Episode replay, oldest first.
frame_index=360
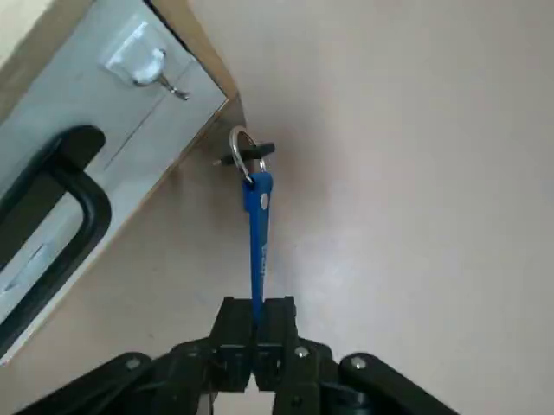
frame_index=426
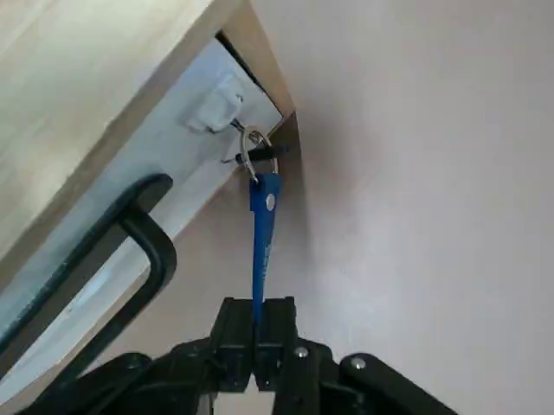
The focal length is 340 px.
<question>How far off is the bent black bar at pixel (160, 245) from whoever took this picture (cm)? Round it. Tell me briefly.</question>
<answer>The camera is 14 centimeters from the bent black bar at pixel (160, 245).</answer>
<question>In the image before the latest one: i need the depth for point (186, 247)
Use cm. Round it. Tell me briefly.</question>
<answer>31 centimeters.</answer>
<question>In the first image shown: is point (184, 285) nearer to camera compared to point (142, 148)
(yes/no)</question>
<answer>no</answer>
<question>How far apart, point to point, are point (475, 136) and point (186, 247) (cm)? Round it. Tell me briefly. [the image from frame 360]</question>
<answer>Close to 28 centimeters.</answer>
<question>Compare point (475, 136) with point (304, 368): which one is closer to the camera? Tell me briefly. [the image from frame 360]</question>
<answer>point (304, 368)</answer>
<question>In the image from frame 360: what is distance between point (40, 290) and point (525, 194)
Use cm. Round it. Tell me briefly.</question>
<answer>About 36 centimeters apart.</answer>
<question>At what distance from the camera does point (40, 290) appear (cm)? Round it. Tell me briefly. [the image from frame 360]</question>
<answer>Maybe 15 centimeters.</answer>
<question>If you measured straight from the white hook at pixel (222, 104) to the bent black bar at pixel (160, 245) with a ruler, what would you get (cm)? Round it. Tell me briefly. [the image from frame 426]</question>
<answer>Estimated: 6 centimeters.</answer>
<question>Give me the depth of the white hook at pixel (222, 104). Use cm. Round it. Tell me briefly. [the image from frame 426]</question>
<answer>It's about 13 centimeters away.</answer>
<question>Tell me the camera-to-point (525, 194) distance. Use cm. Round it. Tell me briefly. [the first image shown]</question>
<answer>The depth is 30 centimeters.</answer>
